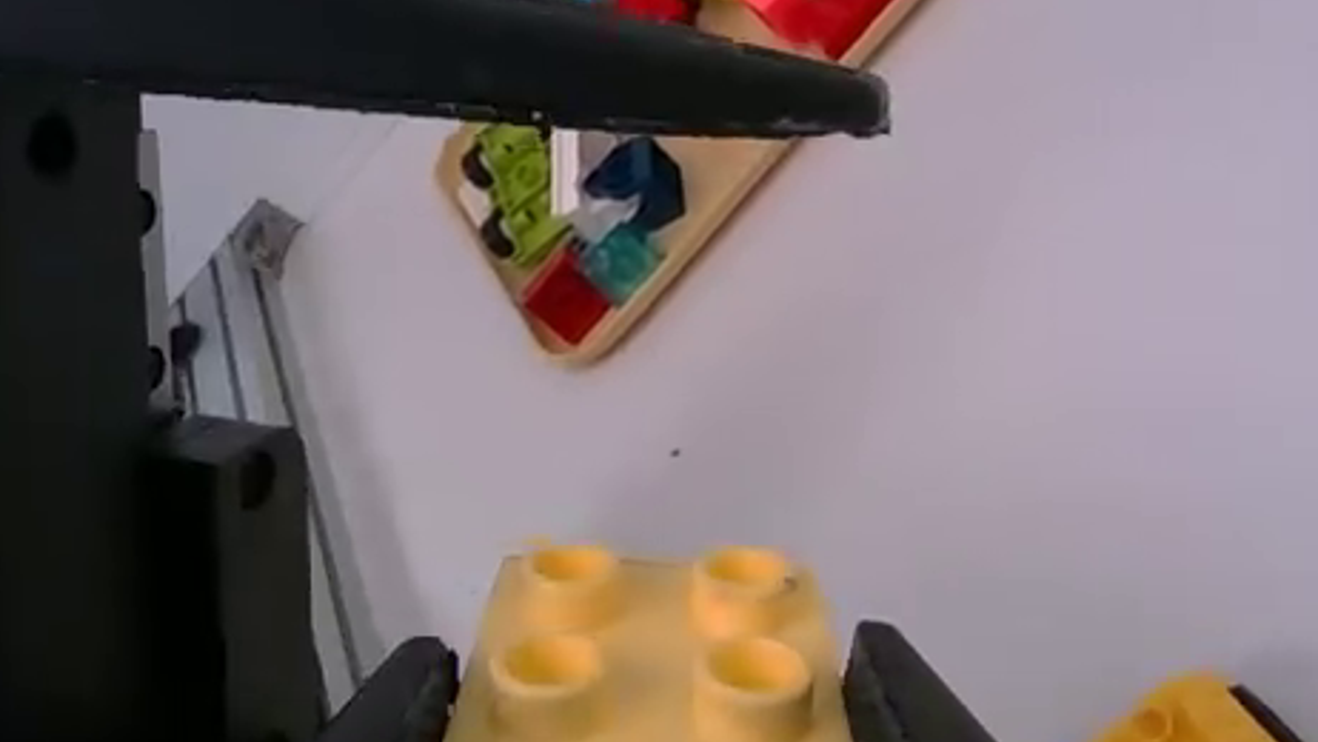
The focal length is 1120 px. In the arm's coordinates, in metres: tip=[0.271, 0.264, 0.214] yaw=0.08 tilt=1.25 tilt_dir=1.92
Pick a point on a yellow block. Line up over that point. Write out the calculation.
Yellow block: at (649, 729)
Where the gripper would land: (653, 694)
Gap right in the image ~ 0.005 m
Gap up in the image ~ -0.005 m
Image right, in the arm's axes = (cos(yaw), sin(yaw)) = (cos(0.08), sin(0.08)) = (0.997, 0.080)
Image up, in the arm's axes = (-sin(yaw), cos(yaw)) = (-0.080, 0.997)
Move = gap right * image right + gap up * image up = 0.005 * (0.997, 0.080) + (-0.005) * (-0.080, 0.997) = (0.005, -0.005) m
Target = tip + move = (0.271, 0.264) + (0.005, -0.005) = (0.276, 0.259) m
Distance to move = sqrt(0.005**2 + (-0.005)**2) = 0.007 m
Lined up before moving (within 0.02 m)? 0.007 < 0.02, so yes
